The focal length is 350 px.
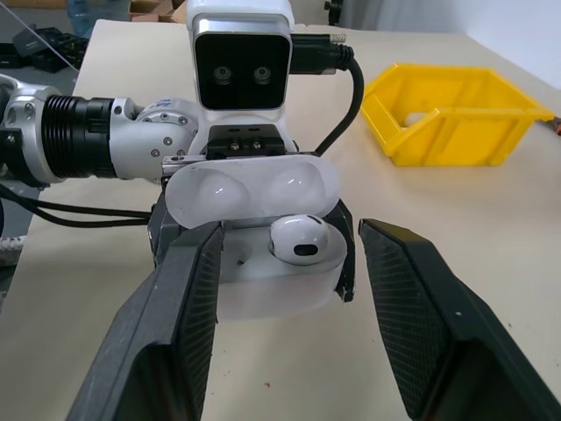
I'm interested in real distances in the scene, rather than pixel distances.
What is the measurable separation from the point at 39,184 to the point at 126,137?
0.07m

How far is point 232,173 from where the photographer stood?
4.28 inches

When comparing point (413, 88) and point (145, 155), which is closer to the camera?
point (145, 155)

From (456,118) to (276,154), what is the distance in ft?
0.86

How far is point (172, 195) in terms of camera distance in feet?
0.35

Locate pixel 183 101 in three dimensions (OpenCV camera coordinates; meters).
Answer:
(-0.063, -0.075, 0.236)

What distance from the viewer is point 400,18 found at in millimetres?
1049

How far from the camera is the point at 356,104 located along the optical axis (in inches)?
7.57

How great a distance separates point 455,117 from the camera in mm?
333

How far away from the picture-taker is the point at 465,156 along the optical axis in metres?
0.37

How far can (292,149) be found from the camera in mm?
186

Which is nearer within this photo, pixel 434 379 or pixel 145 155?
pixel 434 379

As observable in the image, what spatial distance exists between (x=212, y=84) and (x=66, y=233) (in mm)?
185

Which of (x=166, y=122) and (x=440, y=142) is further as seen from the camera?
(x=440, y=142)

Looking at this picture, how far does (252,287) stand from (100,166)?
17.2 cm

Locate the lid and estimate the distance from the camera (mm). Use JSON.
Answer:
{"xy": [255, 188], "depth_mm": 110}

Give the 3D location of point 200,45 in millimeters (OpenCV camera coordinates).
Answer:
(-30, -66, 136)

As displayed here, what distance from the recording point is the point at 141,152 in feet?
0.74
